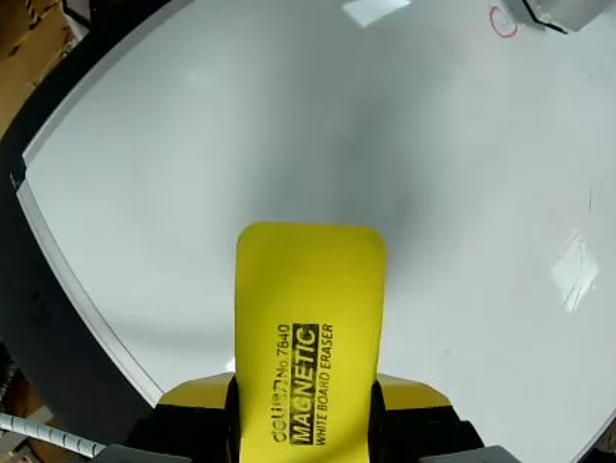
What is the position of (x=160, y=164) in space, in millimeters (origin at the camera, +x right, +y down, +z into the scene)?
(-88, -40, 169)

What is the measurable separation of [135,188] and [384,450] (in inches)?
7.21

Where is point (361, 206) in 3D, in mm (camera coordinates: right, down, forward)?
(29, -14, 170)

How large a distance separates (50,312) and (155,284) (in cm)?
10.6

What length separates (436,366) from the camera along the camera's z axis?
0.171m

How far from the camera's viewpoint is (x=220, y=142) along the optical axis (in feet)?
0.554

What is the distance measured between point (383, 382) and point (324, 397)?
21mm

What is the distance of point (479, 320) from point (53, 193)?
304 mm

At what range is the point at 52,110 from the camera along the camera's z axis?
6.64 inches

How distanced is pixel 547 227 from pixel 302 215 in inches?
6.72

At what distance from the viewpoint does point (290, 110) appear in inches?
6.66

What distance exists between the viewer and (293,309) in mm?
86

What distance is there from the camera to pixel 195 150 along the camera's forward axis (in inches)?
6.65

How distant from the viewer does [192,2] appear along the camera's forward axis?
0.551 ft

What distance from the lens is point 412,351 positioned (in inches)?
6.73

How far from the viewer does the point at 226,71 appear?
0.169 metres

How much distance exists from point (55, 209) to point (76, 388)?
0.453 feet

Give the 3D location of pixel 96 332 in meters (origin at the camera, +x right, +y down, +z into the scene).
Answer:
(-0.144, 0.067, 0.169)
